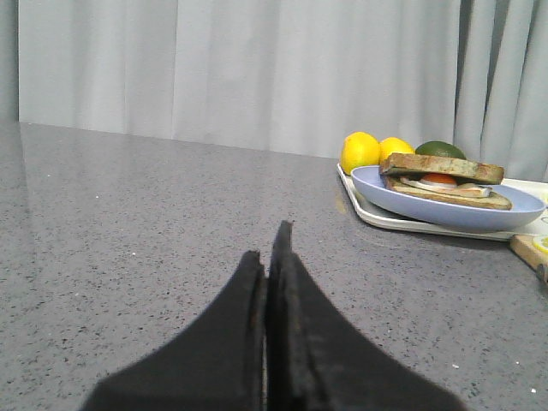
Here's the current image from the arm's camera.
Looking through the camera, point (25,255) is about 0.339 m away.
The distance between the lens and point (368,101) is 0.772 m.
The straight-line distance between point (332,310) and point (234,80) is 0.722 m.
